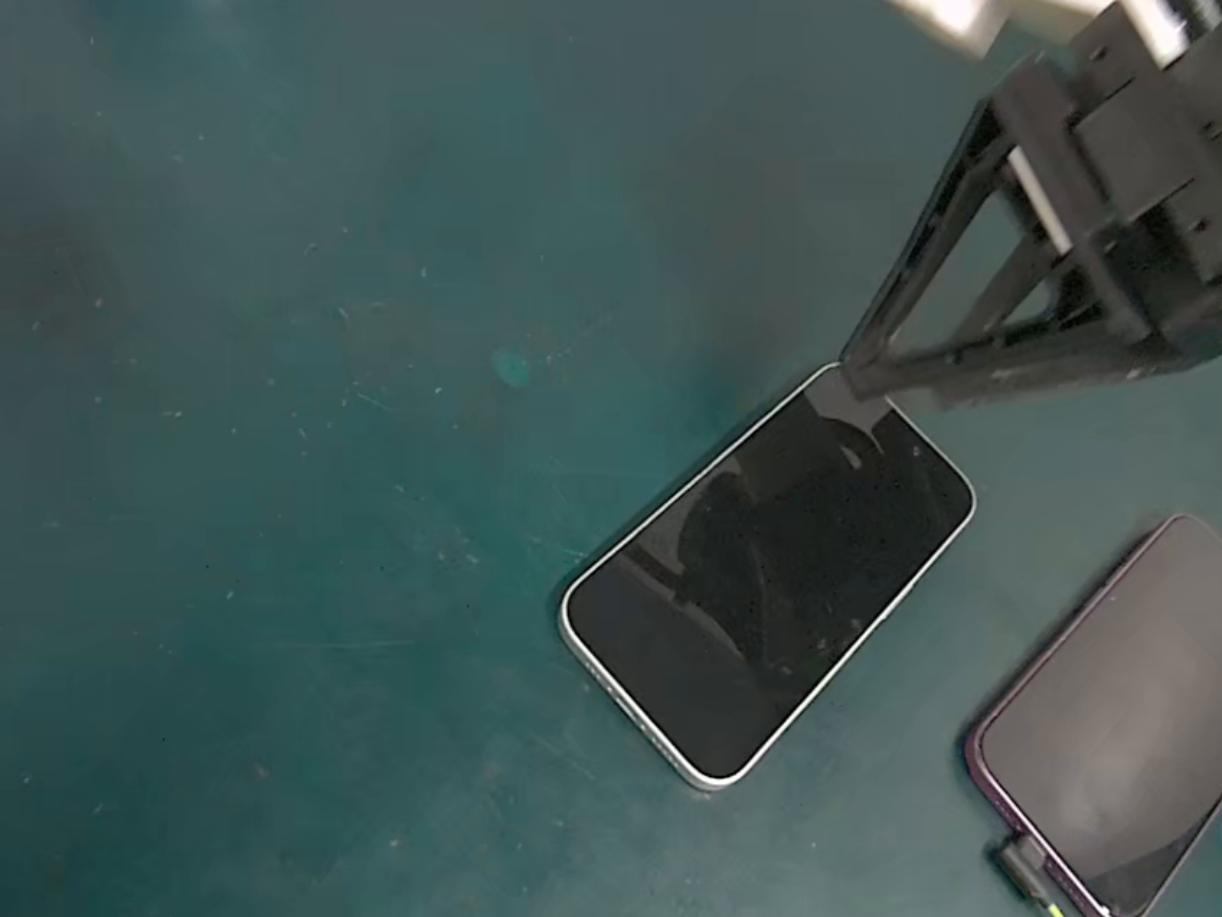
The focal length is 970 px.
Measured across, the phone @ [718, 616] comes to 7.1cm.
